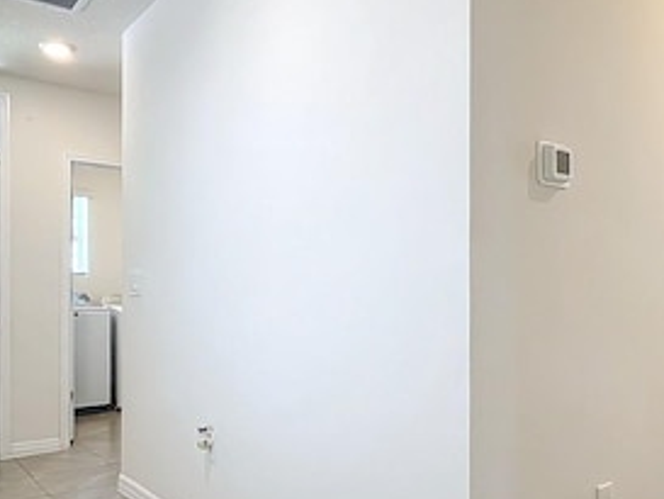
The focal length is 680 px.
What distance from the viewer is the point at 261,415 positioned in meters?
2.49

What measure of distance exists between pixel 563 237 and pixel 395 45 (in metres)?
0.72

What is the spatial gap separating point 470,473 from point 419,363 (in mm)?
315

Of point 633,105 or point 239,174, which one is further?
point 239,174

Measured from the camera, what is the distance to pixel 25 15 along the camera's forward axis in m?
3.72

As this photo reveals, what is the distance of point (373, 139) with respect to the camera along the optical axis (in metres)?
2.00

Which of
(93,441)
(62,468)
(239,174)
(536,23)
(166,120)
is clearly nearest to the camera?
(536,23)

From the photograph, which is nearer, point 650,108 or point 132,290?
point 650,108

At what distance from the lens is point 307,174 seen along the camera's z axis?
227 cm

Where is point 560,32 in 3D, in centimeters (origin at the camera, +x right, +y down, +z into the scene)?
(66, -61, 194)

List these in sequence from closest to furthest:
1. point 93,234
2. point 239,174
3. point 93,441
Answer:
1. point 239,174
2. point 93,441
3. point 93,234

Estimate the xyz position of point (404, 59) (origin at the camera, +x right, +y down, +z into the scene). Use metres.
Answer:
(0.21, -0.52, 1.89)

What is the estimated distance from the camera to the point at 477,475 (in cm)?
165

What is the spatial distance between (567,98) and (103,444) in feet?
14.0

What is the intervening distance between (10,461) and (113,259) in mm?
2966

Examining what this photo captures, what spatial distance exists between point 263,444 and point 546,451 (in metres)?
1.07

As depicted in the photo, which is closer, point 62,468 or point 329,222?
point 329,222

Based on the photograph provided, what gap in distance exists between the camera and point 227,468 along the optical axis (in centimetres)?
270

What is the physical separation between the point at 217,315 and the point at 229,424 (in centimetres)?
45

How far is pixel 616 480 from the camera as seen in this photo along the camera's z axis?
6.71ft

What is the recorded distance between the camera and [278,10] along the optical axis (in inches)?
98.2

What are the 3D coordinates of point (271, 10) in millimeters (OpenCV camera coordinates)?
(-211, -856, 2543)

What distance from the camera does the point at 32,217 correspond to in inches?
187
